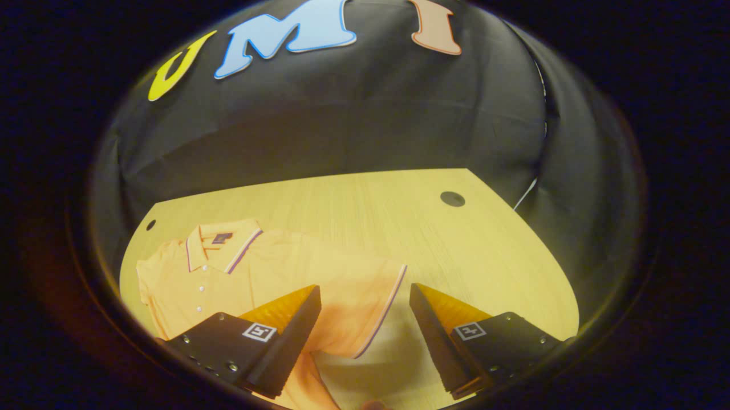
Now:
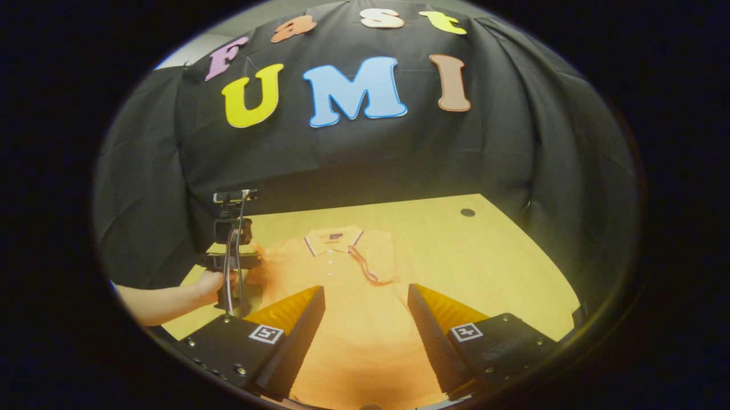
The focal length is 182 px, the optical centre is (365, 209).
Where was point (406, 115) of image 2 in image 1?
[355, 44]
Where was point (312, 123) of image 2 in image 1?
[217, 74]
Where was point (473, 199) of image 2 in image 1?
[457, 175]
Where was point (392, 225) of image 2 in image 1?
[310, 222]
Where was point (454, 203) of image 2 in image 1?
[431, 181]
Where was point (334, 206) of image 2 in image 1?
[243, 187]
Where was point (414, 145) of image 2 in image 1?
[364, 86]
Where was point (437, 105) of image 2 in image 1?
[408, 38]
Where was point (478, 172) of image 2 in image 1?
[467, 139]
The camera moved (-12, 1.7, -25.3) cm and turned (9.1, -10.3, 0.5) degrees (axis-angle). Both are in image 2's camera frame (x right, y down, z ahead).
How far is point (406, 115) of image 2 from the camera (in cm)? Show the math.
Match in image 1: (355, 44)
Lens distortion: too large to triangulate
Depth: about 53.0 cm
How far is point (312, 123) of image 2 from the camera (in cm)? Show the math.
Match in image 1: (217, 74)
Lens distortion: too large to triangulate
Depth: about 55.0 cm
